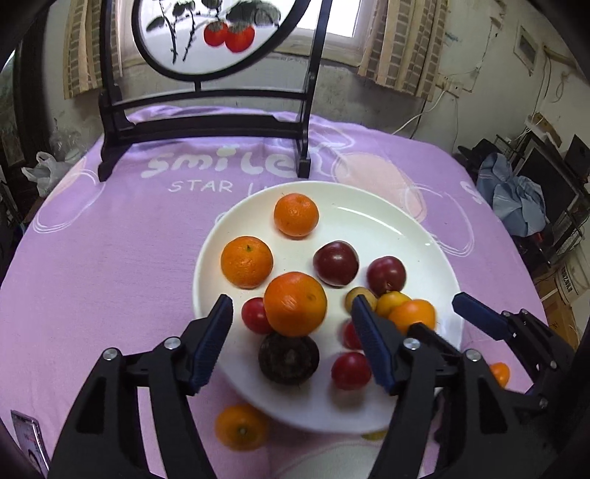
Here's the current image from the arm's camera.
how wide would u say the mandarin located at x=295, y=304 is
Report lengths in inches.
I'd estimate 1.6 in.
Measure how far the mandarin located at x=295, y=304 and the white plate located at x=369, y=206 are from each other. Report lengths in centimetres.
Estimated: 17.9 cm.
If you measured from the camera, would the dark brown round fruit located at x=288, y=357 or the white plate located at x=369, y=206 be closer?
It's the dark brown round fruit.
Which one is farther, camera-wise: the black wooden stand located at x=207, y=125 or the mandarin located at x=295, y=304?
That would be the black wooden stand.
